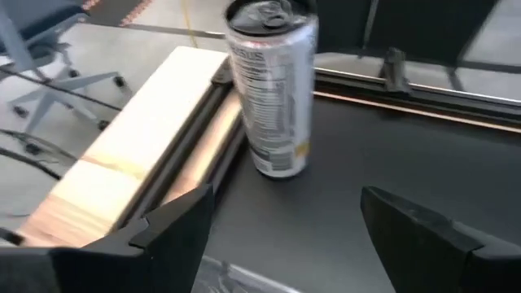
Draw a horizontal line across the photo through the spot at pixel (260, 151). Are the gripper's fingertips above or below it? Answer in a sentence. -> In the photo, the gripper's fingertips are below the spot at pixel (260, 151).
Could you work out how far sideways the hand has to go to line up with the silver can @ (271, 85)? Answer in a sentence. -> Seen from the wrist camera, the silver can @ (271, 85) is offset from the fingertips by 5 mm to the left.
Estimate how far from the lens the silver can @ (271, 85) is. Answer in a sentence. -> The camera sees the silver can @ (271, 85) at a depth of 168 mm.
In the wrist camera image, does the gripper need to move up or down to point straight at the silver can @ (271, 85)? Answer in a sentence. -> To be aimed dead at the silver can @ (271, 85), I should move in my camera view up.
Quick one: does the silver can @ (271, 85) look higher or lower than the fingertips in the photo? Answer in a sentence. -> The silver can @ (271, 85) is higher in the photo.
